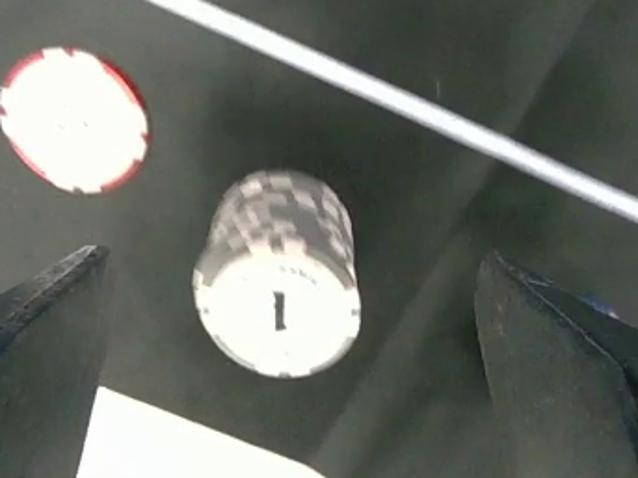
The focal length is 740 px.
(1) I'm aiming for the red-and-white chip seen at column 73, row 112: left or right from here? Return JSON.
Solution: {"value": "left"}
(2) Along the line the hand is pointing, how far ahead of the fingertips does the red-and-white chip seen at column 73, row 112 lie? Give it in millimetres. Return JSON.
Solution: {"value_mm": 62}
